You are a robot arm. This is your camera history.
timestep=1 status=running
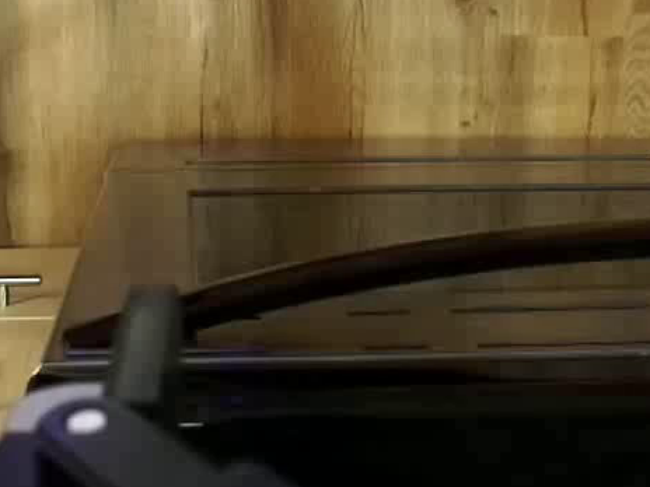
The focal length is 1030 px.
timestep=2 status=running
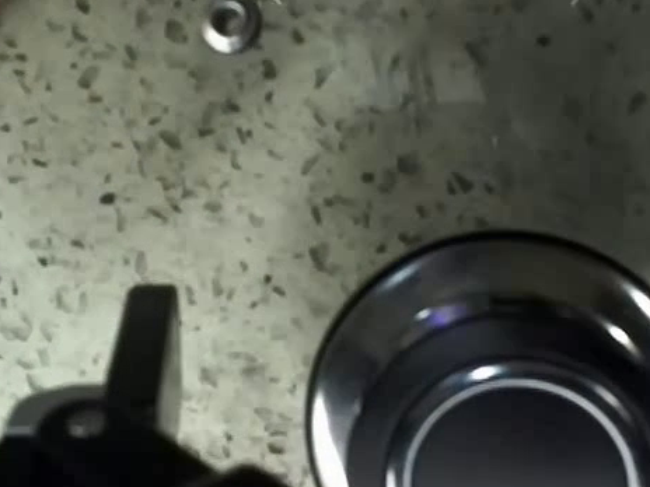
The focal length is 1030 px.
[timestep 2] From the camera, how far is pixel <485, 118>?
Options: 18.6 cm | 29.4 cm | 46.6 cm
18.6 cm
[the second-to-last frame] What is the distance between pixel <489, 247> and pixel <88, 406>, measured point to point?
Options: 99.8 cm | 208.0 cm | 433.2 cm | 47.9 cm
47.9 cm
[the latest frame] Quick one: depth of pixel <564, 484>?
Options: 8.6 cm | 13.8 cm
13.8 cm
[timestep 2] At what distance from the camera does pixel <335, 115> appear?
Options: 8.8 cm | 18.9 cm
18.9 cm
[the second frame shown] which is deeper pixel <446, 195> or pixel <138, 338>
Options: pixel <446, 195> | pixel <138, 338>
pixel <446, 195>
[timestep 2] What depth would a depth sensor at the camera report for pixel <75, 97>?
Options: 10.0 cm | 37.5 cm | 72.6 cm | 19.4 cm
19.4 cm
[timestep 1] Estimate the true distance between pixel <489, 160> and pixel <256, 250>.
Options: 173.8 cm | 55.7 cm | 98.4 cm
55.7 cm
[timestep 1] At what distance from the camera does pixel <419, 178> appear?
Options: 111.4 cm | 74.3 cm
111.4 cm
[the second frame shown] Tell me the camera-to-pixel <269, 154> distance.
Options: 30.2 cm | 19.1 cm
19.1 cm
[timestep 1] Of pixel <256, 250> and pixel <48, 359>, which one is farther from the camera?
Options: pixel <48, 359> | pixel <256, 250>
pixel <256, 250>
